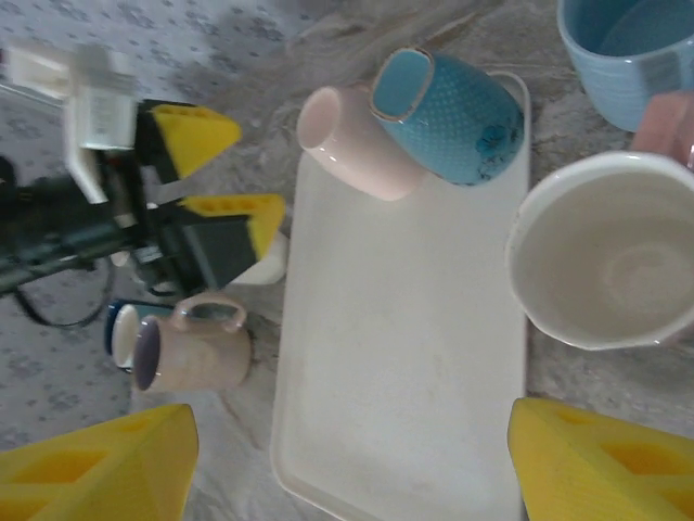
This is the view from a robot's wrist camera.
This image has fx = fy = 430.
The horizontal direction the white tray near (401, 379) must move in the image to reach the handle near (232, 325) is left.
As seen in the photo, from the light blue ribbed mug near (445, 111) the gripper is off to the left.
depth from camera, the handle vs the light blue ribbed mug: farther
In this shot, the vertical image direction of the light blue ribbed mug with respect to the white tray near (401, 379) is up.
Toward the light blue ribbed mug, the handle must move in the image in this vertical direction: up.
